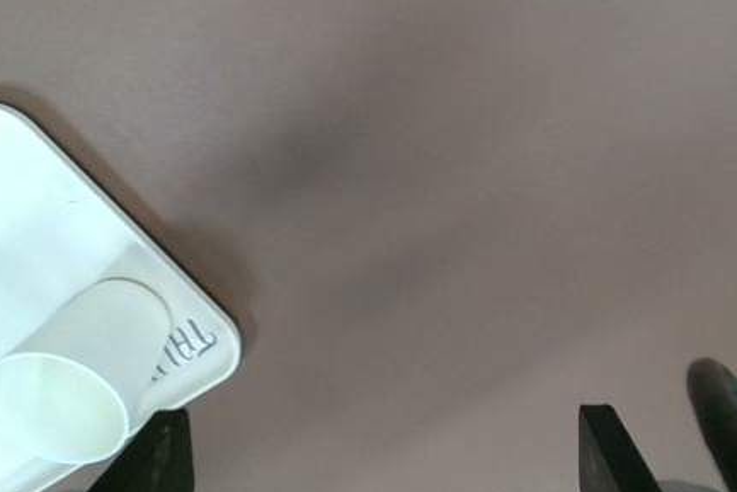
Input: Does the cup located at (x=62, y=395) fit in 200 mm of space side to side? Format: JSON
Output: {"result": true}
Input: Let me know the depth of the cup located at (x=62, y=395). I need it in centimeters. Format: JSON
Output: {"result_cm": 34.9}
